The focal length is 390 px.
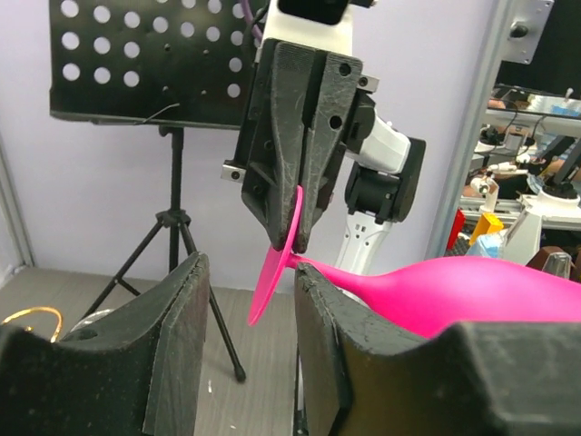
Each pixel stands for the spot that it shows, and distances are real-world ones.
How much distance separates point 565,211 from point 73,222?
57.28 inches

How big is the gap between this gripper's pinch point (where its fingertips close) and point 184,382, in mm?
60

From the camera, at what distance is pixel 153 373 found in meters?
0.064

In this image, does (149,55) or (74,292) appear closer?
(149,55)

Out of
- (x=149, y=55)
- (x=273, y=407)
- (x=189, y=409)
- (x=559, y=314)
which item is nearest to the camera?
(x=189, y=409)

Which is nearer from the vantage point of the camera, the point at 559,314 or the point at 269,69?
the point at 559,314

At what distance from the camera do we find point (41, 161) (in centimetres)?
85.9

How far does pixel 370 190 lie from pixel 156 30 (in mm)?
413

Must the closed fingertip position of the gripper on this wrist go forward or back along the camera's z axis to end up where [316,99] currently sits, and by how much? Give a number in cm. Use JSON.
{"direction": "forward", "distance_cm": 8.5}

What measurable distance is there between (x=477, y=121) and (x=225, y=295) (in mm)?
643

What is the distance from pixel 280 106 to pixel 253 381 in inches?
24.10

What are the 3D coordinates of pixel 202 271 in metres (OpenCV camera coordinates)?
(-0.028, 0.017, 0.122)

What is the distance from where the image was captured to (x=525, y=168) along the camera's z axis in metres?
1.302

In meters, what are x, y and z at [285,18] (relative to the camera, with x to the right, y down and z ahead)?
(-0.004, -0.123, 0.242)

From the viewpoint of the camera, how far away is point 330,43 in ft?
0.797

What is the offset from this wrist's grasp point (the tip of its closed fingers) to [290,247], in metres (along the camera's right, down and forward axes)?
(0.015, -0.004, 0.051)

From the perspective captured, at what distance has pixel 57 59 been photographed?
536 millimetres

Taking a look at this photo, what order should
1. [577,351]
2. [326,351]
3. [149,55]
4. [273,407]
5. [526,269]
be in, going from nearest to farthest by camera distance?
[577,351]
[326,351]
[526,269]
[149,55]
[273,407]

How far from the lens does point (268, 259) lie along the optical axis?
213 mm

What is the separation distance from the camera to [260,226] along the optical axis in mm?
918

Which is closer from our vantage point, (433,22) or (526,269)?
(526,269)

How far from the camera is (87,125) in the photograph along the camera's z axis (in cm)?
81.9

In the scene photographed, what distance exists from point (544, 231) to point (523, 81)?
0.731 metres

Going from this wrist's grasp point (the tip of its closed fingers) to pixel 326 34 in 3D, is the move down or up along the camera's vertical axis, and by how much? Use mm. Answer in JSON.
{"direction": "up", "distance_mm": 132}

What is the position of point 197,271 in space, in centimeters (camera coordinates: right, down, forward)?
(-2.9, 1.6, 11.9)

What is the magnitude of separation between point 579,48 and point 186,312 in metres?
0.959

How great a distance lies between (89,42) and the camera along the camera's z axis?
0.551 m
